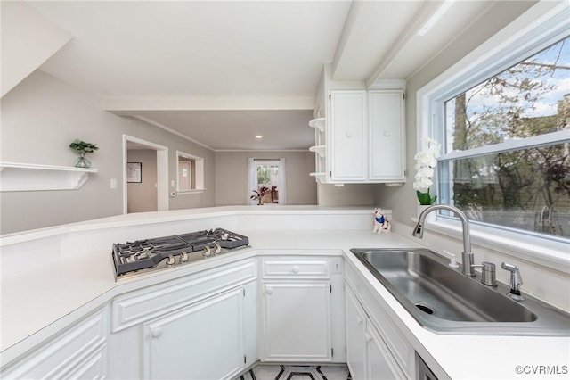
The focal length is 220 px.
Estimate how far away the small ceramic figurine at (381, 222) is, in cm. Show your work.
Edges: (379, 208), (379, 233)
Real size ≈ 22.4 cm
Size in pixels = 233 − 208 = 25 px
Depth = focal length × real size / size in pixels = 220 × 22.4 / 25 = 197.1 cm
